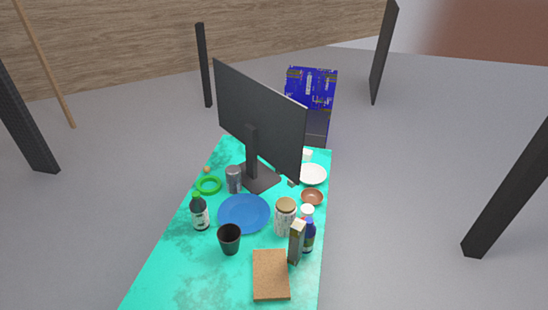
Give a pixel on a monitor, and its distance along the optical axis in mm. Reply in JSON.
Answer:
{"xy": [263, 127], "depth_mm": 1177}

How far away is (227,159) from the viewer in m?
1.490

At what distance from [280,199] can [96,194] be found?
1.887 meters

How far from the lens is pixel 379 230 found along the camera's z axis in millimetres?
2140

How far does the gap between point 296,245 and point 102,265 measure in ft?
4.931

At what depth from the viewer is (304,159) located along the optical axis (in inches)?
59.06

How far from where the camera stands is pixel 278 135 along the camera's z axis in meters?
1.117

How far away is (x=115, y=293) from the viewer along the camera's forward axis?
1.733 metres

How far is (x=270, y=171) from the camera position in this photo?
1415 millimetres

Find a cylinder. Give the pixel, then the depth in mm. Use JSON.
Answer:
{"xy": [307, 210], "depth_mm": 1191}

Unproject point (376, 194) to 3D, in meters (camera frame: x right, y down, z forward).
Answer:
(0.825, 0.320, 2.418)

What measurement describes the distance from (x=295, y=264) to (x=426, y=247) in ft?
4.634

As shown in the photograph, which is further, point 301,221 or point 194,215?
point 194,215

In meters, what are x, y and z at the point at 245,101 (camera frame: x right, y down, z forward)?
(-0.112, -0.213, 1.199)

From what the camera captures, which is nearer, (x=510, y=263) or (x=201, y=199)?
(x=201, y=199)

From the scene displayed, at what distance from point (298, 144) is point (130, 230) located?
1.594m

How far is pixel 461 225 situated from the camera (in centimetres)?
219.3

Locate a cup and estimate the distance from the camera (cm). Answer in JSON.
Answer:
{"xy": [229, 236], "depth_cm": 109.5}

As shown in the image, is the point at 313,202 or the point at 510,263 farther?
the point at 510,263

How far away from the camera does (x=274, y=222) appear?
3.652ft
